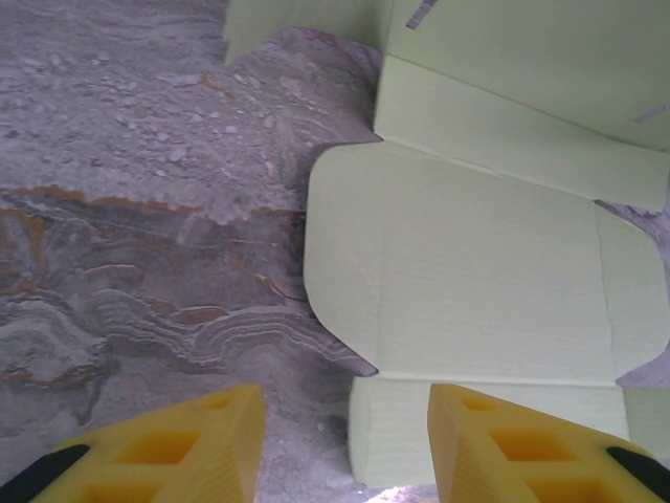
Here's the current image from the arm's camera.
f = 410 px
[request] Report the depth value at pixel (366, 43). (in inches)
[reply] 7.7 inches
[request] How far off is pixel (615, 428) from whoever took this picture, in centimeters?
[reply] 21.9 centimeters
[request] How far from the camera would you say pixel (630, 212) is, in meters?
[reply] 0.275 meters
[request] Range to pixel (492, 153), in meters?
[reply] 0.220 meters
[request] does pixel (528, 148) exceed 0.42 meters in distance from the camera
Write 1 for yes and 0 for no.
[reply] 0
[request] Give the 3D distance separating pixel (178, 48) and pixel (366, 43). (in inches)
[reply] 3.5 inches
